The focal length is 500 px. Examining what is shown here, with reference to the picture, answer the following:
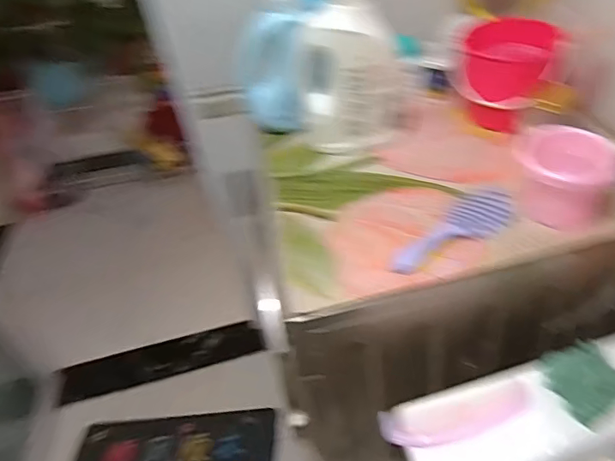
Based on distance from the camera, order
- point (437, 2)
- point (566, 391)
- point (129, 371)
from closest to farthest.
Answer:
point (566, 391)
point (437, 2)
point (129, 371)

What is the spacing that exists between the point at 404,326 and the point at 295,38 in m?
0.506

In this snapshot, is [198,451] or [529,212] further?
[198,451]

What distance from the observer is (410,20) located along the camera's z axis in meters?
1.080

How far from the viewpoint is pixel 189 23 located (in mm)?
1118

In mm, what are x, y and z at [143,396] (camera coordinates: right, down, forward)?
(-518, 531, 1778)

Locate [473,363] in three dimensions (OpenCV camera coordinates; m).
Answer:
(0.280, 0.220, 0.829)

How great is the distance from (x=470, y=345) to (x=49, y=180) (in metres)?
2.466

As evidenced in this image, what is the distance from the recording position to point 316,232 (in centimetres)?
79.3

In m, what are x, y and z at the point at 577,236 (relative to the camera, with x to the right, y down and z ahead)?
(0.389, 0.010, 0.679)

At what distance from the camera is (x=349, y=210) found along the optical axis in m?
0.816

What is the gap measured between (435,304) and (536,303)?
188 mm

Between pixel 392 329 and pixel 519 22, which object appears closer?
pixel 392 329

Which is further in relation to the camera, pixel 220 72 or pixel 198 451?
pixel 198 451

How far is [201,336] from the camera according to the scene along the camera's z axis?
6.121 ft

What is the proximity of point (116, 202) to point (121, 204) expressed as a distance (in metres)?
0.035

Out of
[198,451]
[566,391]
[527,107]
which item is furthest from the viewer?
[198,451]

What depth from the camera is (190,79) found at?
1165mm

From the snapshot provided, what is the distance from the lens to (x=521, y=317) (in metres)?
0.789

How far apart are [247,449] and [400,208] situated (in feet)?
3.457

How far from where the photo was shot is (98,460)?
5.269ft

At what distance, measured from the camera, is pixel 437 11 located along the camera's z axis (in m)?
1.066

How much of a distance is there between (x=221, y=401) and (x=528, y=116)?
53.63 inches
